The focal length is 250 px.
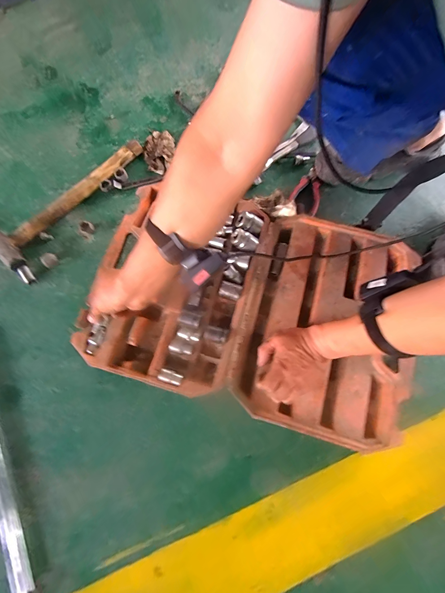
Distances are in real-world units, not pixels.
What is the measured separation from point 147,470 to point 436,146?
0.85 m

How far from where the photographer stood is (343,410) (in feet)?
1.40

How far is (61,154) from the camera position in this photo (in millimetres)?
618

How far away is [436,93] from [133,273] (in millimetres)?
543

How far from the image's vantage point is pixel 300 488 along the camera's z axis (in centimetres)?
43.1

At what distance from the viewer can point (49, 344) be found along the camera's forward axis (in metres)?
0.50

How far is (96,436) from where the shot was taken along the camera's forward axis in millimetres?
449

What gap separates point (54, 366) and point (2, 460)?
0.17 meters

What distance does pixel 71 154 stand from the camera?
24.30 inches

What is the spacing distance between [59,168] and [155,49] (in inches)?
17.87

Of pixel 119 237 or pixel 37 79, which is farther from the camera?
pixel 37 79

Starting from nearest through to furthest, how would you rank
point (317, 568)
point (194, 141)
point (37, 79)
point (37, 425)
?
point (194, 141)
point (317, 568)
point (37, 425)
point (37, 79)

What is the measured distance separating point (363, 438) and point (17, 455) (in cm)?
59.8

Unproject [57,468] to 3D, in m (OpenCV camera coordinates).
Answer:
(-0.289, 0.301, 0.439)

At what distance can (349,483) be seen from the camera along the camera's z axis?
16.84 inches

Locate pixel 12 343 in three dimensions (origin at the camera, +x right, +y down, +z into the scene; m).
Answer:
(-0.413, 0.093, 0.492)

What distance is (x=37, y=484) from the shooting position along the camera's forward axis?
0.43 metres

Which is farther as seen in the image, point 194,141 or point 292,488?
point 292,488

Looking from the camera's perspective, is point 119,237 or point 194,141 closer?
point 194,141

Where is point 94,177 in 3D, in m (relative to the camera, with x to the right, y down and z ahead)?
(-0.288, -0.267, 0.563)

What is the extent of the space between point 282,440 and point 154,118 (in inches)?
31.22

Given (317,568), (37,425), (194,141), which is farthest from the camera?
(37,425)

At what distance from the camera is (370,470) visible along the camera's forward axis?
1.404 feet
